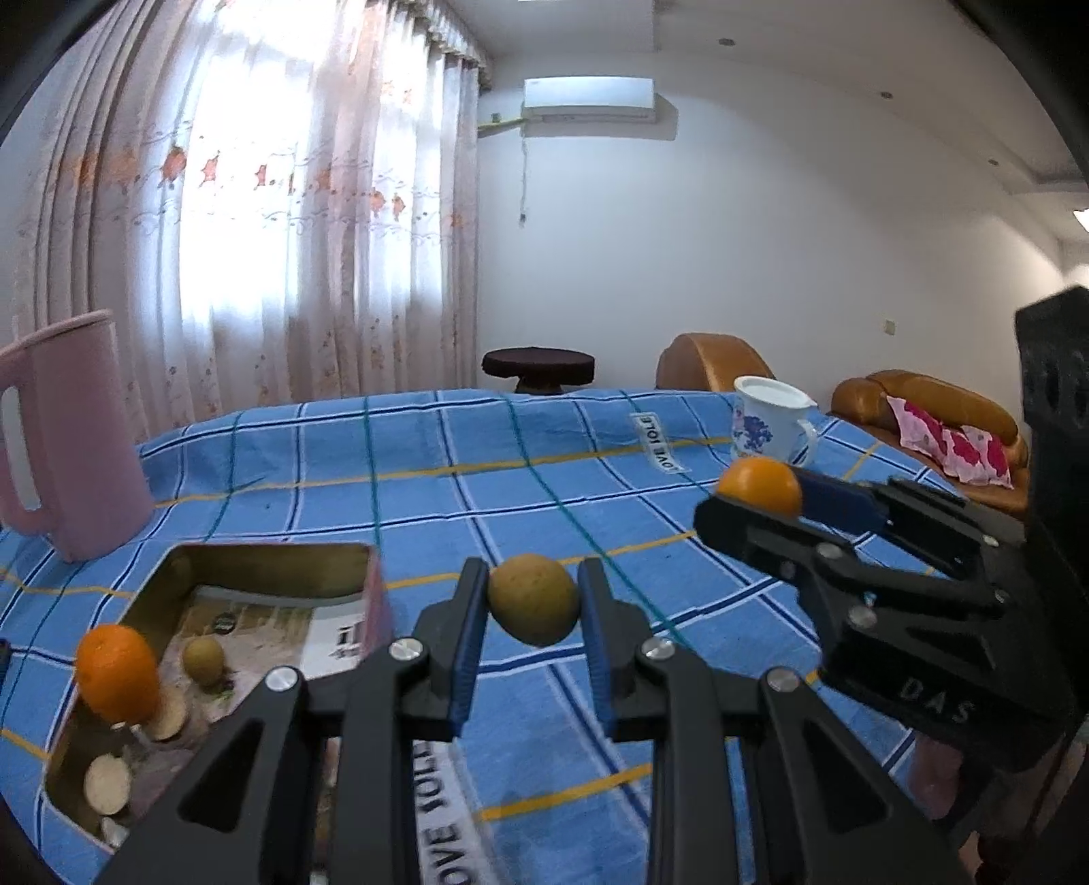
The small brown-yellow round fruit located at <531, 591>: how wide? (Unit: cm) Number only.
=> 2.3
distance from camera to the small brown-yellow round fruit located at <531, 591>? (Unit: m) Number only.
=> 0.105
